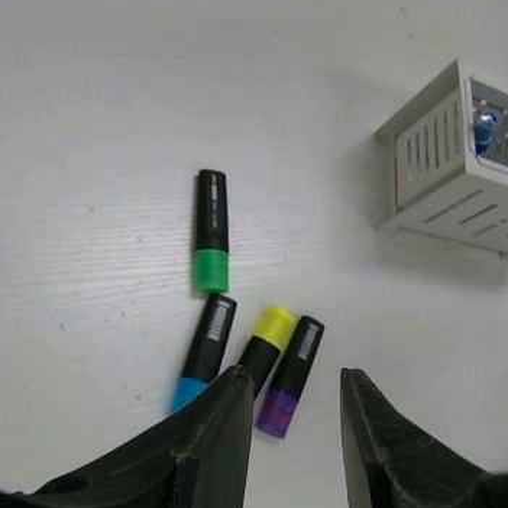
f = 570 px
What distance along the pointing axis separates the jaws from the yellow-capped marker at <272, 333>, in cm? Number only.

19.9

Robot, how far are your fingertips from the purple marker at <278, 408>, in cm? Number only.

30.7

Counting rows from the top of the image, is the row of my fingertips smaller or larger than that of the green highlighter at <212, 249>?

larger

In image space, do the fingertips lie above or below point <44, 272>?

below

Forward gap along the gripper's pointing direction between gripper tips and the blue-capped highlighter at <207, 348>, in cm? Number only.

17.3

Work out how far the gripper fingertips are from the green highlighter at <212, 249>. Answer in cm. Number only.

31.7

